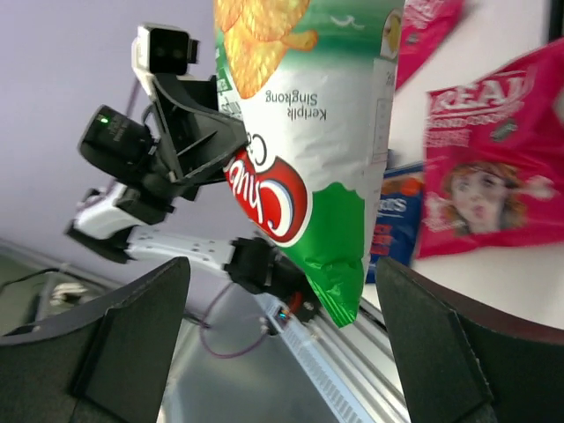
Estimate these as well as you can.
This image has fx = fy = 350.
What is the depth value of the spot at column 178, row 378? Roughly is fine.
92 centimeters

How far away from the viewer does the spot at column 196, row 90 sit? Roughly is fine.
33 centimeters

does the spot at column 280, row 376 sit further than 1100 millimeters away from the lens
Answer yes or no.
No

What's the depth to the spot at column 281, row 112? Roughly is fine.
19 centimeters

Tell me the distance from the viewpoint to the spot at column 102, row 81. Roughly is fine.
73 centimeters

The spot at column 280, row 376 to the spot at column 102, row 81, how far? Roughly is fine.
70 centimeters

